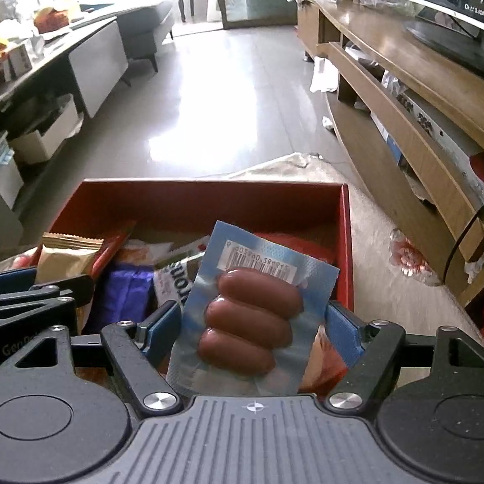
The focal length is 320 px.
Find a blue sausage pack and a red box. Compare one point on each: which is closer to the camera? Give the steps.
Blue sausage pack: pixel (251, 318), depth ≈ 12.9 cm
Red box: pixel (197, 200), depth ≈ 30.2 cm
Comparison: 12.9 < 30.2
Closer: blue sausage pack
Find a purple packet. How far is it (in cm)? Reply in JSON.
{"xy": [127, 288], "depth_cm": 25.6}
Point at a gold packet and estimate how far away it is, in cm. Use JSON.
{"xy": [66, 256], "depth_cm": 17.7}
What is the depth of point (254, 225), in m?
0.311
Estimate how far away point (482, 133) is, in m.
0.255
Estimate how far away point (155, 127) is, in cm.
107.4
